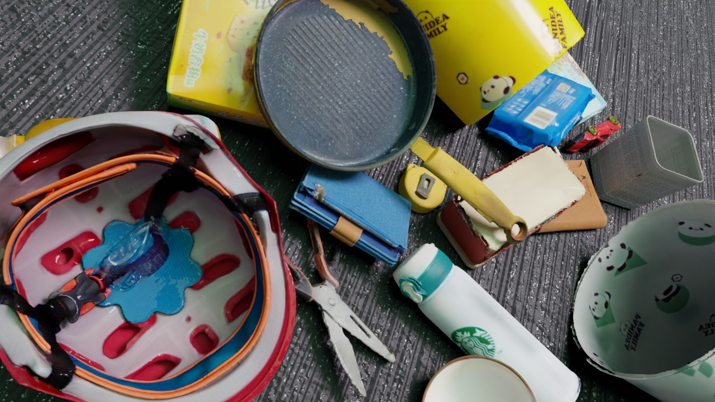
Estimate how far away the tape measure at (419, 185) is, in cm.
63.0
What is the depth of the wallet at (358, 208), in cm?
56.5
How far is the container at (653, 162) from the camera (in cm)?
75.1
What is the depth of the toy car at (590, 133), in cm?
79.1
